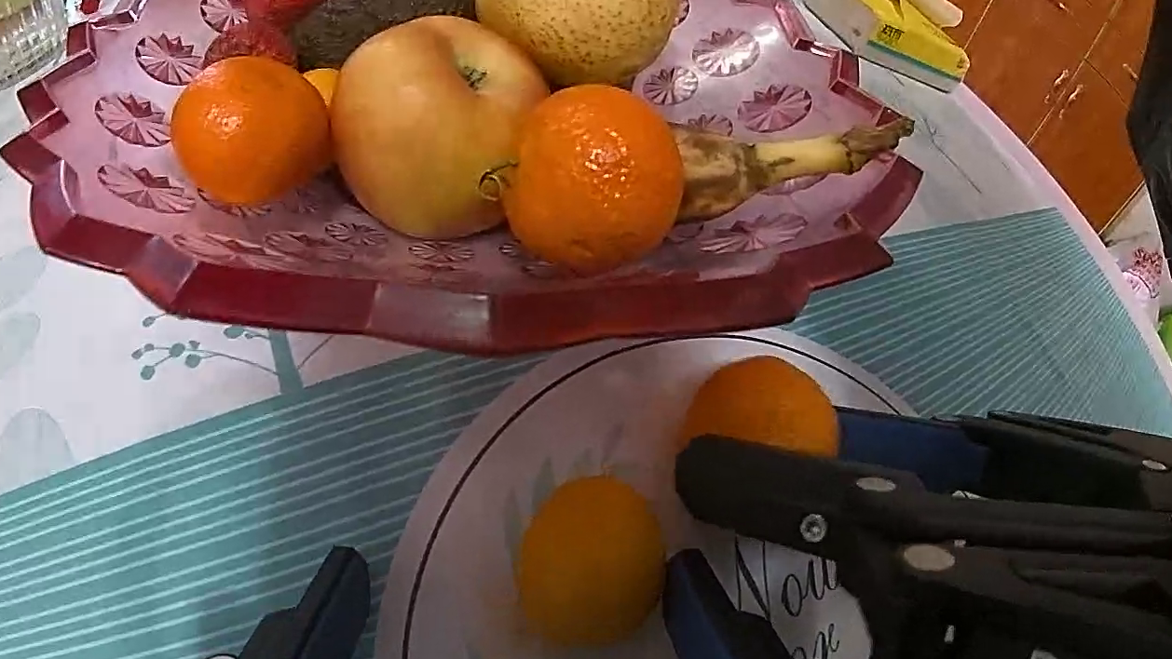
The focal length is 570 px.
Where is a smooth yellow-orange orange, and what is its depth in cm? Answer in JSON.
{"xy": [592, 563], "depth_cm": 10.4}
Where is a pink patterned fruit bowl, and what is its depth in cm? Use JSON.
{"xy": [84, 139], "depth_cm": 10.8}
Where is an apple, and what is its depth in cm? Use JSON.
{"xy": [430, 105], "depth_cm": 12.4}
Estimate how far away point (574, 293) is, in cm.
8.0
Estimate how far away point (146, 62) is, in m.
0.141
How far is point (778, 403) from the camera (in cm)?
12.0
